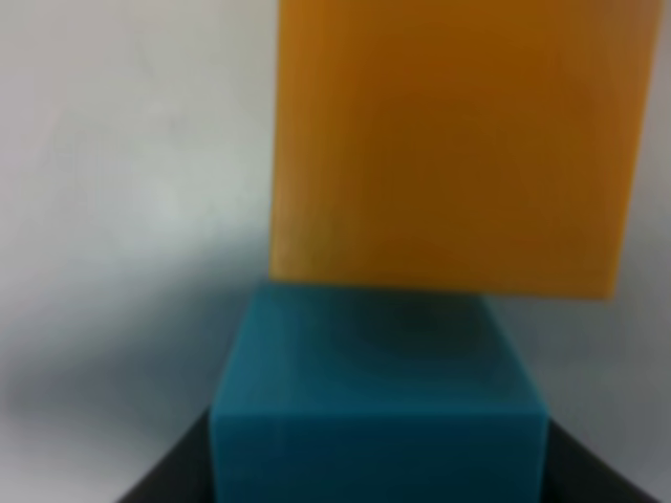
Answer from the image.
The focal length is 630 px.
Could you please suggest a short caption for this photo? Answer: Close-up of orange and blue blocks
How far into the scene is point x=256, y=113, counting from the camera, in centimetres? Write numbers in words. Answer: Eleven centimetres
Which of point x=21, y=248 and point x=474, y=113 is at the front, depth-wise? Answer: Point x=474, y=113
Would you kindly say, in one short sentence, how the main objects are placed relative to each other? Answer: The orange block is right next to the blue block, just above it in the view.
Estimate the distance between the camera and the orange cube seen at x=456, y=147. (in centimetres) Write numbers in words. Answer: Eight centimetres
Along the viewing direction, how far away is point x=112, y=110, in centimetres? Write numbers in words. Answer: Eleven centimetres
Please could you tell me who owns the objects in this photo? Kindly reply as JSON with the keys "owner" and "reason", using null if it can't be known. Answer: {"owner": null, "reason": "The photo doesn't show who owns the objects, so I can't tell."}
